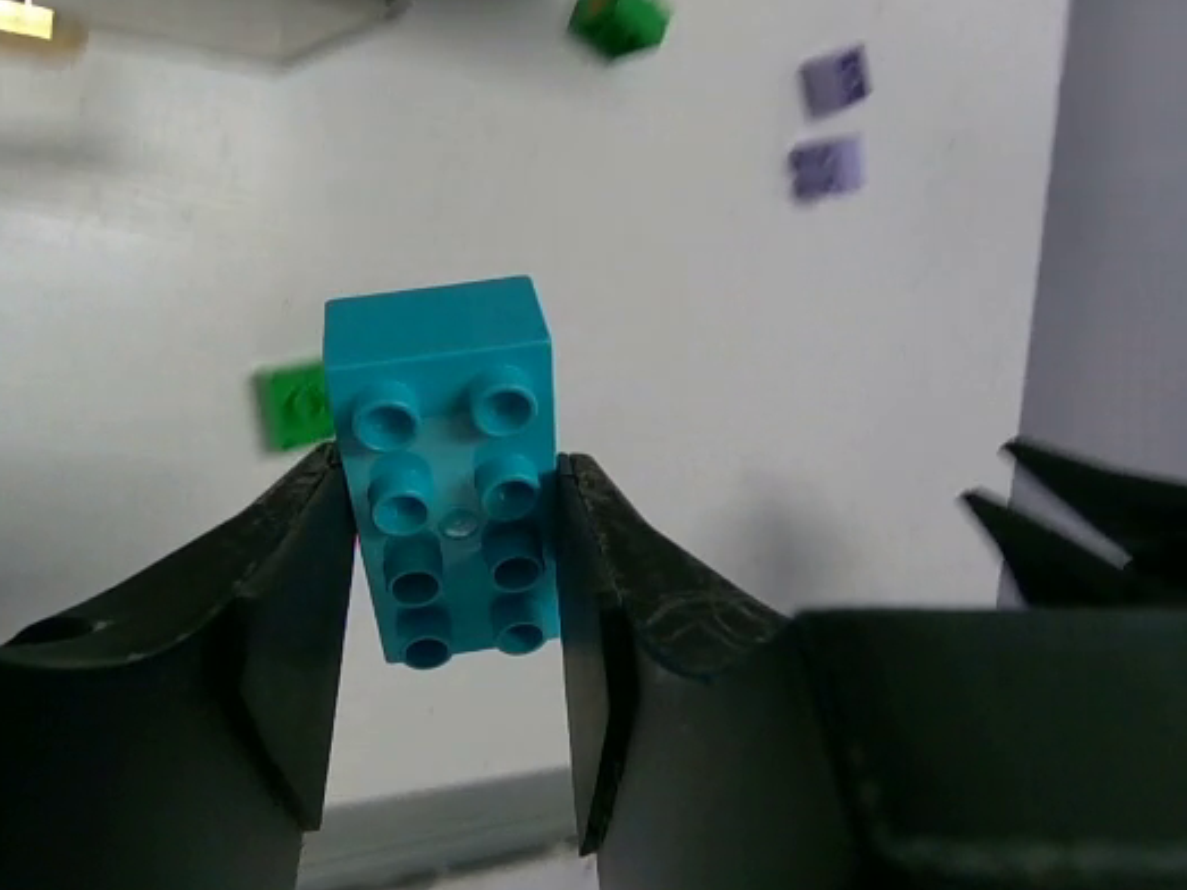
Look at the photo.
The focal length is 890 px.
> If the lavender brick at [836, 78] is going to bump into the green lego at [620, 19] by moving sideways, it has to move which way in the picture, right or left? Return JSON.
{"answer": "left"}
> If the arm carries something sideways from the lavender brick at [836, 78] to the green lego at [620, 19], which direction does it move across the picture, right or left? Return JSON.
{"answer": "left"}
